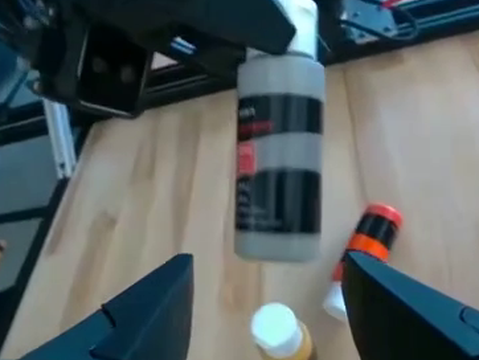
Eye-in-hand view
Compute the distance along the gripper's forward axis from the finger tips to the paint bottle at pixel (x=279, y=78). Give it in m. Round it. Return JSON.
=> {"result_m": 0.07}
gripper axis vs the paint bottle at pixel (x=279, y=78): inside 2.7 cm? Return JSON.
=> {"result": false}
